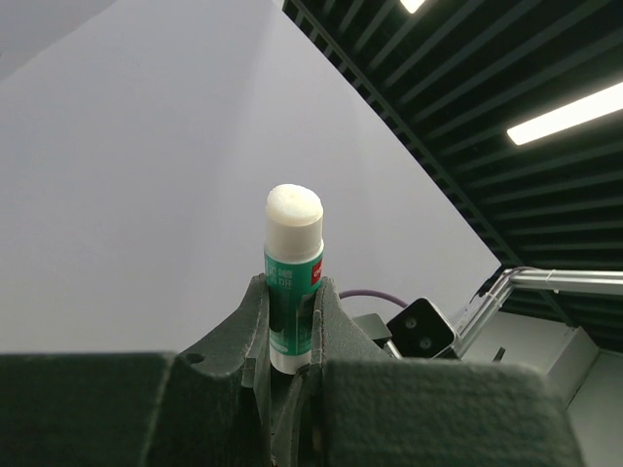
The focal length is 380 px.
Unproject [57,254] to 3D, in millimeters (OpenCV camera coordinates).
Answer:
(-480, 30, 705)

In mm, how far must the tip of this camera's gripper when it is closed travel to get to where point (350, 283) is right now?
699

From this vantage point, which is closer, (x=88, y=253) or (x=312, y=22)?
(x=88, y=253)

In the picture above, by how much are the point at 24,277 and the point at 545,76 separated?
6.893 ft

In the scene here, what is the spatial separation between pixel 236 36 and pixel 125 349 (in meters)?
0.672

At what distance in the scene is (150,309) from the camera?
29.07 inches

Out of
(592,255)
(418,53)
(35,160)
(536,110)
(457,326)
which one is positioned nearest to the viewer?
(35,160)

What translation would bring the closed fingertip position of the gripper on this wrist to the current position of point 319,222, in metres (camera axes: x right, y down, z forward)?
(0.008, -0.024, -0.032)

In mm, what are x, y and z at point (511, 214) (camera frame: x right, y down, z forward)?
(1394, -168, 2687)

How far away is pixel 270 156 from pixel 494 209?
2.457 meters

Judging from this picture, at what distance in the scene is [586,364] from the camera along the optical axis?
2980mm

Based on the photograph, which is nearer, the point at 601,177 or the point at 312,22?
the point at 601,177

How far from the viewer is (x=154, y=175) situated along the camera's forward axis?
75.0cm

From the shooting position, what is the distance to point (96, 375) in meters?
0.032

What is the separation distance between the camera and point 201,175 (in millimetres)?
771

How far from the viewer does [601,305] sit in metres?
2.677

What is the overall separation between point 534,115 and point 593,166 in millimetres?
436

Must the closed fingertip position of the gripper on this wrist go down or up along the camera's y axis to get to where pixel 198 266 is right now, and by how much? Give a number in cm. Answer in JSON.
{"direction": "down", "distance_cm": 3.7}

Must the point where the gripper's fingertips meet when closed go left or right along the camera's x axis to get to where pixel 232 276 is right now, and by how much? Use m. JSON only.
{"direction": "left", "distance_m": 0.162}

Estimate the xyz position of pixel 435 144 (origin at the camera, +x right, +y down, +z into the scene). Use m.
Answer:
(0.852, -0.661, 2.684)

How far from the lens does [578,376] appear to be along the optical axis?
295.7cm

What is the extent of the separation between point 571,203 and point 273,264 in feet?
8.772

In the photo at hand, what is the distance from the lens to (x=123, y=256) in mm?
732

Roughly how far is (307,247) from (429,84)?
2451mm

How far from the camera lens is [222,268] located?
0.774 m

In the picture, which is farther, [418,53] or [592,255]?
[592,255]

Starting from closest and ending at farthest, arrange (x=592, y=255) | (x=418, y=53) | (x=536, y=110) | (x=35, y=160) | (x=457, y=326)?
(x=35, y=160), (x=457, y=326), (x=536, y=110), (x=418, y=53), (x=592, y=255)
